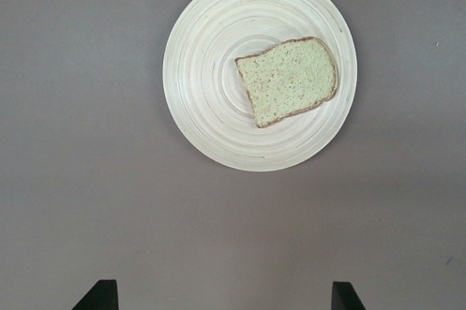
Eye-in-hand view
Would making a life-size cutout of the plate at (251, 11) as large as the bread at (289, 78) really is require scaling it down? Answer: Yes.
Claim one: the bread at (289, 78) is bigger than the plate at (251, 11). Claim two: the plate at (251, 11) is bigger than the bread at (289, 78). Which claim is true, claim one or claim two? Answer: Claim two.
